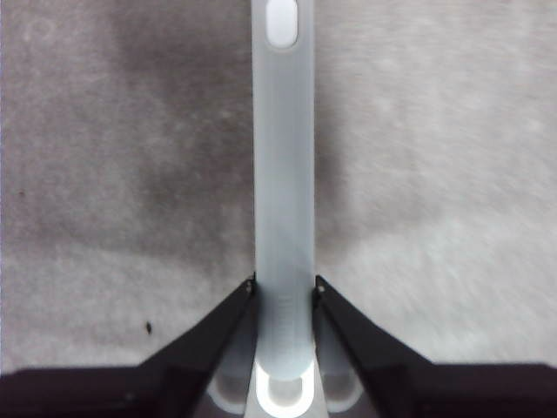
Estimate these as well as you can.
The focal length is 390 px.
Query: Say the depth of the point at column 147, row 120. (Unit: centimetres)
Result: ~18.4 cm
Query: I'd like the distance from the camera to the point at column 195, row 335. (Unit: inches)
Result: ~3.6 in
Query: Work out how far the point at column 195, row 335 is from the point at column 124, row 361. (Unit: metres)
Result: ~0.102 m
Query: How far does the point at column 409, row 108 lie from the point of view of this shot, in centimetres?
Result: ~21.0 cm
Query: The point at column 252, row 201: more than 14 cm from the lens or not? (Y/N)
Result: Y
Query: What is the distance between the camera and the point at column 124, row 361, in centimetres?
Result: ~17.2 cm
